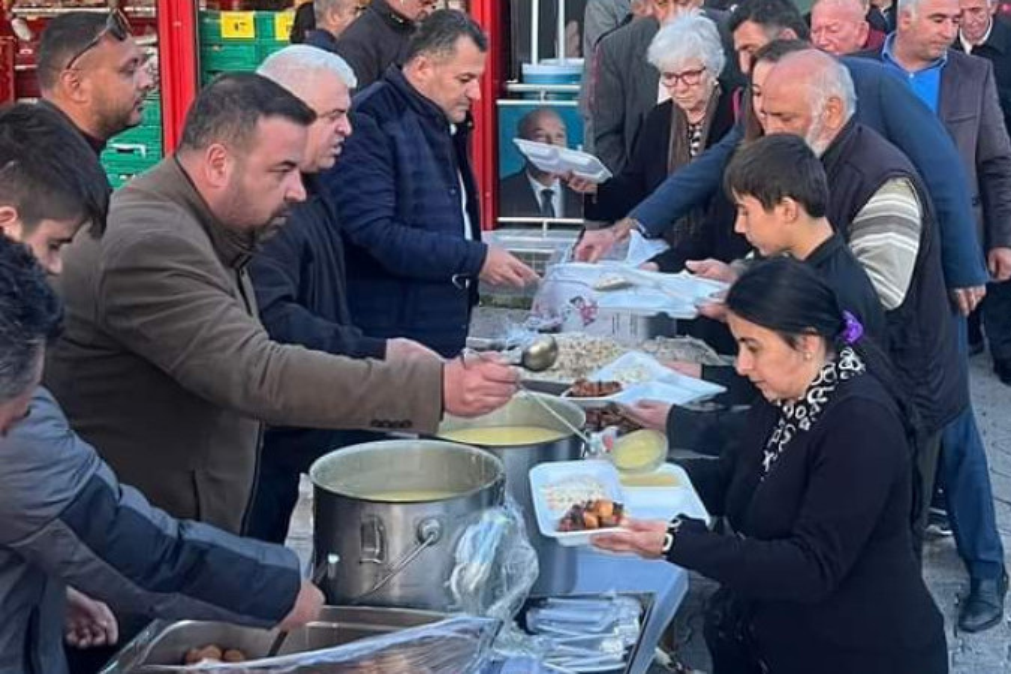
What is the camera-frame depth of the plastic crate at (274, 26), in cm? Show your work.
Opposite edges: (254, 25), (292, 25)
Physical size across the view ~ 24.9 cm
Size in the image = 292 - 254 = 38 px
Focal length ~ 1400 px
Distance = focal length * physical size / size in the image = 1400 * 24.9 / 38 = 917.4 cm
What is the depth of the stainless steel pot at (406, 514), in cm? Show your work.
Opposite edges: (313, 502), (505, 502)
Physical size across the view ~ 33.0 cm
Size in the image = 505 - 313 = 192 px
Distance = focal length * physical size / size in the image = 1400 * 33.0 / 192 = 240.6 cm
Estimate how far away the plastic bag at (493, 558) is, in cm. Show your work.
Opposite edges: (507, 497), (507, 621)
Physical size across the view ~ 22.2 cm
Size in the image = 621 - 497 = 124 px
Distance = focal length * physical size / size in the image = 1400 * 22.2 / 124 = 250.6 cm
